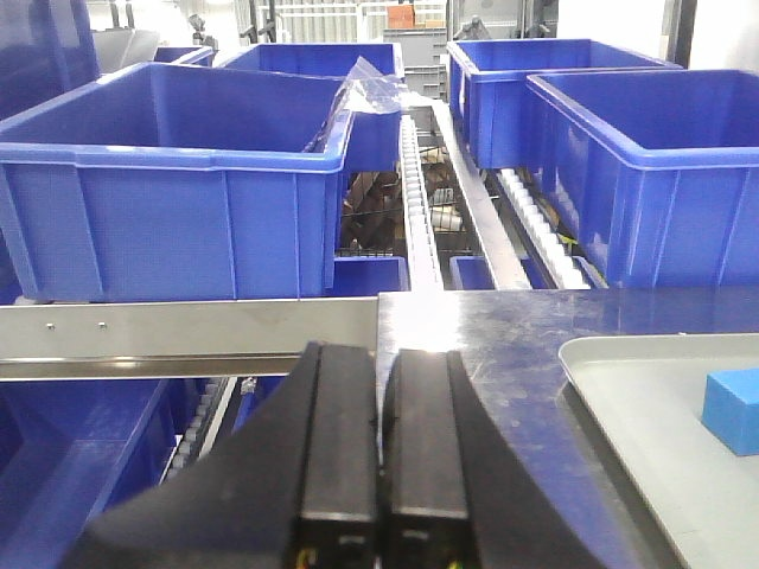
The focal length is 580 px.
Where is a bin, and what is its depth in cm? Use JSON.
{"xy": [646, 168], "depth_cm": 53.1}
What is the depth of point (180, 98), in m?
0.943
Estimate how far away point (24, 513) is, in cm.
105.2
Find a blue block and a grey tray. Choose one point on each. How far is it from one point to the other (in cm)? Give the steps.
Blue block: at (731, 402), depth ≈ 33.5 cm
Grey tray: at (642, 384), depth ≈ 40.8 cm
Offset in the image plane ≈ 1.7 cm
Depth offset = 40.8 - 33.5 = 7.3 cm
Total distance = √(offset in the image plane² + depth offset²) = √(1.7² + 7.3²) = 7.5 cm
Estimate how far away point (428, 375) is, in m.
0.105
